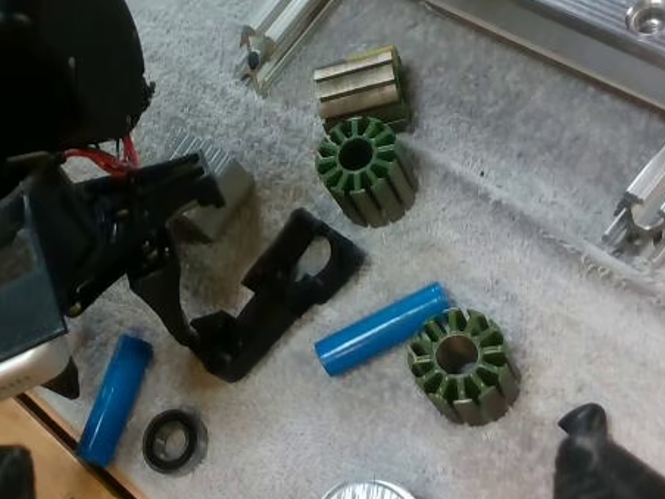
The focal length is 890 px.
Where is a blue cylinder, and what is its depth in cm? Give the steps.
Pixel: (386, 328)
Edge pixels: (321, 361), (446, 298)
Size in the image = √((446 − 321)² + (361 − 298)²) = 140 px
True size ≈ 6.2 cm
Depth = focal length × true size ÷ size in the image = 890 × 6.2 ÷ 140 = 39.4 cm
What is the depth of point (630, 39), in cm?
36.4
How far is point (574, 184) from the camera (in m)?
0.41
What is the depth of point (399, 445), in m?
0.39
